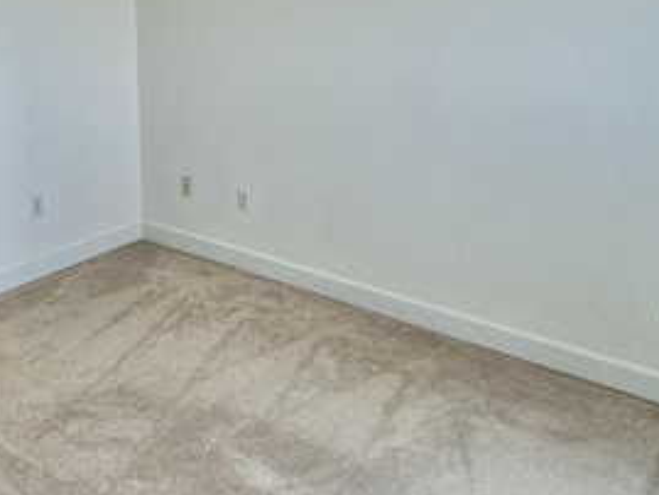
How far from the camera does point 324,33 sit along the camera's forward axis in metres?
3.51

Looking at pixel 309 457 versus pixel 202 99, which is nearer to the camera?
pixel 309 457

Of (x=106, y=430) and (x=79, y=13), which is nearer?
(x=106, y=430)

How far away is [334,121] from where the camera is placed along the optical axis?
3.62 m

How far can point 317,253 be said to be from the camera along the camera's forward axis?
3.89 metres

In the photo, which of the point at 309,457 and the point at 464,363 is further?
the point at 464,363

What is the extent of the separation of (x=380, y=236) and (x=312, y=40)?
3.20 ft

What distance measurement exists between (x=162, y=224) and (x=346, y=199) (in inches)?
51.1

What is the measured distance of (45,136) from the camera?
3.73 m

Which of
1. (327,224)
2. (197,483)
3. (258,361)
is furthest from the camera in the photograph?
(327,224)

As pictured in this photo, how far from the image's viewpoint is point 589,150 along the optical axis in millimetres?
3067

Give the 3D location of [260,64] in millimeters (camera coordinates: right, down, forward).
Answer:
(-358, -909, 3748)

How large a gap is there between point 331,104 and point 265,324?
1.09 meters

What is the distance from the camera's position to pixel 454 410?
2.99m

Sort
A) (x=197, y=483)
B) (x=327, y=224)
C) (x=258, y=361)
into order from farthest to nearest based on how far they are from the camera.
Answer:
(x=327, y=224)
(x=258, y=361)
(x=197, y=483)

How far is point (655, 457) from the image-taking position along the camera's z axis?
2.80 metres

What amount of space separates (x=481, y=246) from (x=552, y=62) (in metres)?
0.81

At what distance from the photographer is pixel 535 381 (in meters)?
3.24

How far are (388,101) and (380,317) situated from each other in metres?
1.02

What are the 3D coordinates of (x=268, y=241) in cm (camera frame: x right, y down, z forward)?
(-35, -3, 404)

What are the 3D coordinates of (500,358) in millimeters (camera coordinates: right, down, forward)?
(709, 479, 3396)

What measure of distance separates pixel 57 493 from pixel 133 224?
7.76ft

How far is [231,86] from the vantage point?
3.88 meters
